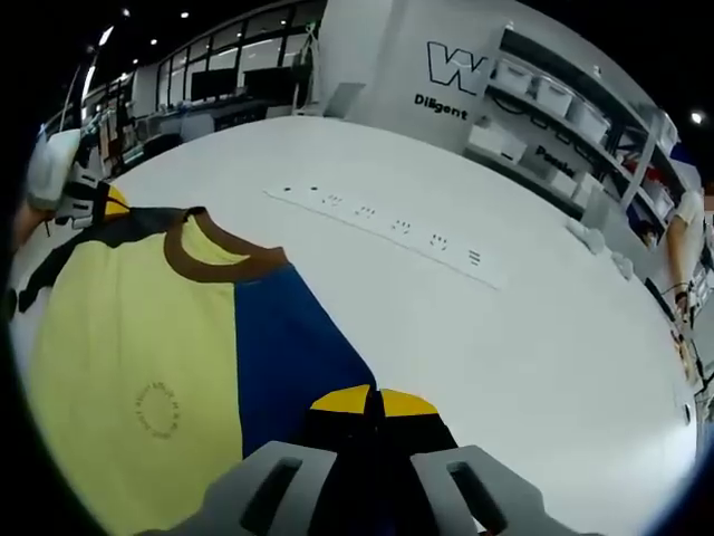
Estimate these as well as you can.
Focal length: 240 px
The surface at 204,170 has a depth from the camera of 28.2 cm.
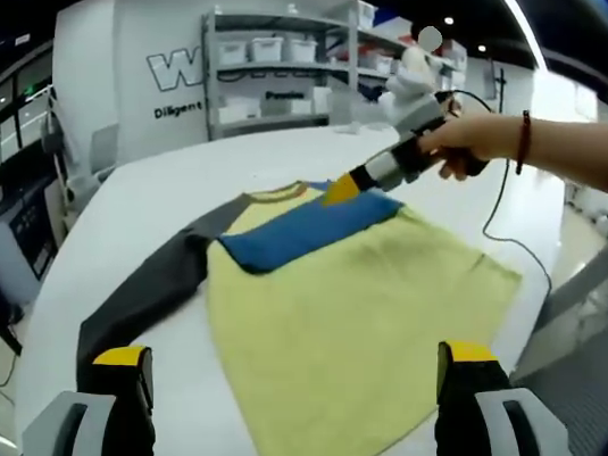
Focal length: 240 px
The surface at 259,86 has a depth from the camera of 244.6 cm.
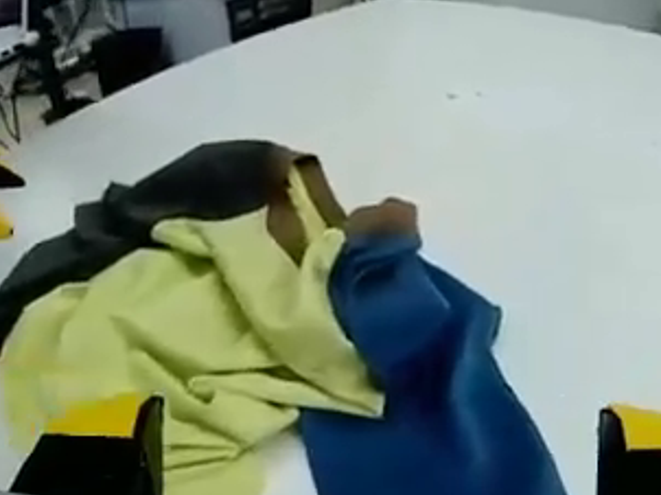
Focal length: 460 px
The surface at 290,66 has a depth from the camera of 63.6 cm.
